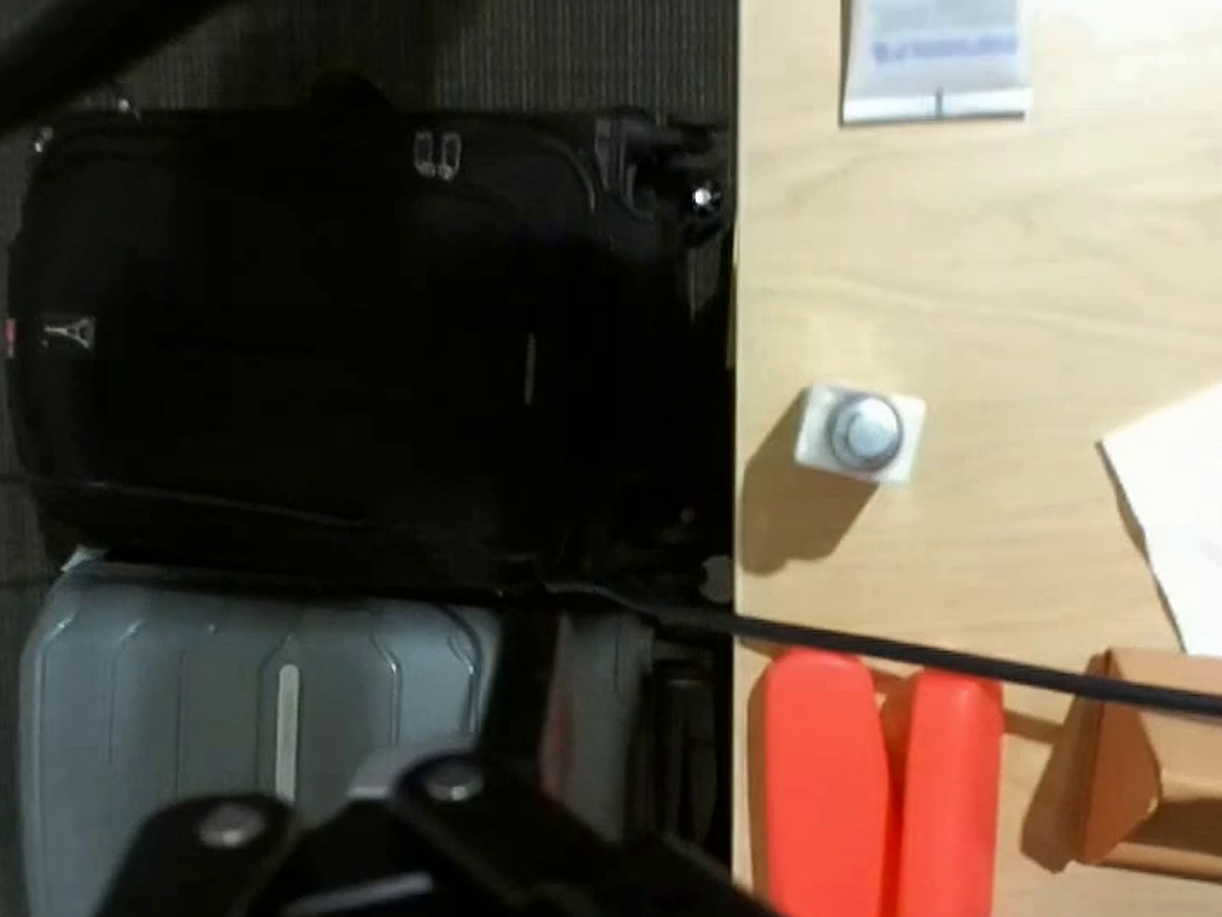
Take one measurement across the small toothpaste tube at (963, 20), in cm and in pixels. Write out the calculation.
Physical size ≈ 5.0 cm
Endpoints: (851, 20), (1024, 20)
Size in the image = 1024 - 851 = 173 px
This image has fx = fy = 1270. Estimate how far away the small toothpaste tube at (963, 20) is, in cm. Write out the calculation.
Depth = focal length · physical size / size in the image = 1270 · 5.0 / 173 = 36.7 cm
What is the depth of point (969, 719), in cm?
38.0
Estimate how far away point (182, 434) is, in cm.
96.1
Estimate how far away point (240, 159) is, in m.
0.96
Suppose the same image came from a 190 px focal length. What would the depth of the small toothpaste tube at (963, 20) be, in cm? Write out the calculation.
Depth = focal length · physical size / size in the image = 190 · 5.0 / 173 = 5.5 cm
